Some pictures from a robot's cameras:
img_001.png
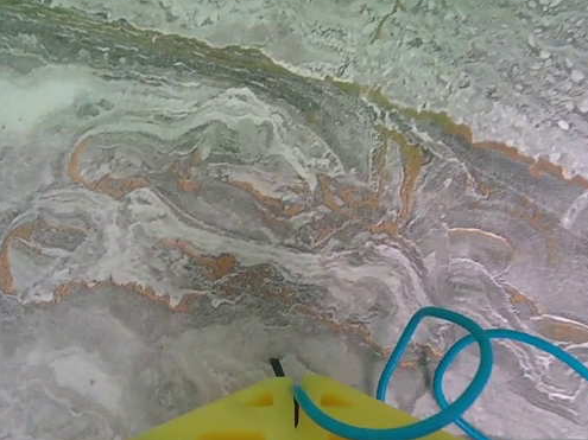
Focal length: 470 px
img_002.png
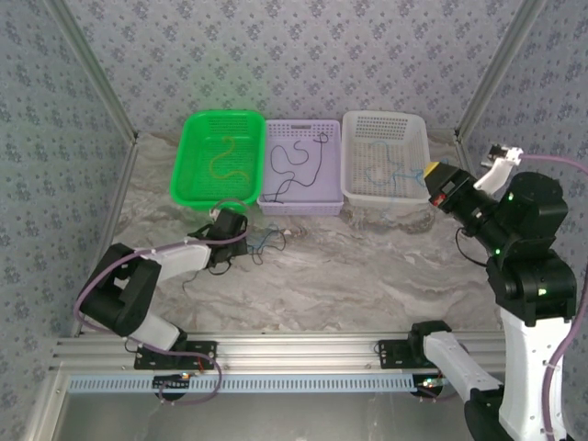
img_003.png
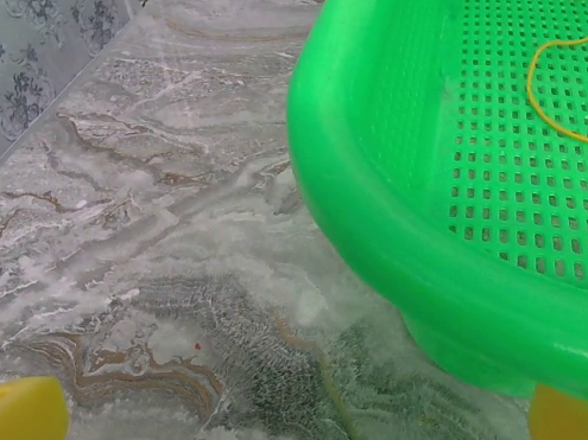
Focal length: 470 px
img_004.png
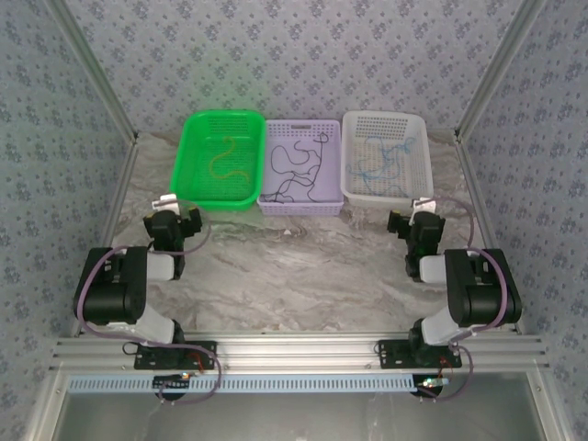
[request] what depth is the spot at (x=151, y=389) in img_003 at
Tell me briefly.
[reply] Approximately 16.0 centimeters.
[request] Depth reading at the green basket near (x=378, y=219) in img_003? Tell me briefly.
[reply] About 7.8 centimeters.
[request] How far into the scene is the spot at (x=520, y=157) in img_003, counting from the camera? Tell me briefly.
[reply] I'd estimate 21.6 centimeters.
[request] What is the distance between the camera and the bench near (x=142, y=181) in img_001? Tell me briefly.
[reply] 10.2 centimeters from the camera.
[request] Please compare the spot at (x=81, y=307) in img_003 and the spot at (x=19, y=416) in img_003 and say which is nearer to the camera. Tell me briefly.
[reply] the spot at (x=19, y=416) in img_003
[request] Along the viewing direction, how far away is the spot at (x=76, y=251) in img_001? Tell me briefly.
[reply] Around 9.9 centimeters.
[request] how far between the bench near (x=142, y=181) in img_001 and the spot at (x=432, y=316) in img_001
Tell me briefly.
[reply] I'd say 7.1 centimeters.
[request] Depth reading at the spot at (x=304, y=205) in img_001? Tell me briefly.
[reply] About 10.5 centimeters.
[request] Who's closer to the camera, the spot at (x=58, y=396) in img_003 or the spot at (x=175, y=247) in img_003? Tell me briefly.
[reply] The nearer one is the spot at (x=58, y=396) in img_003.
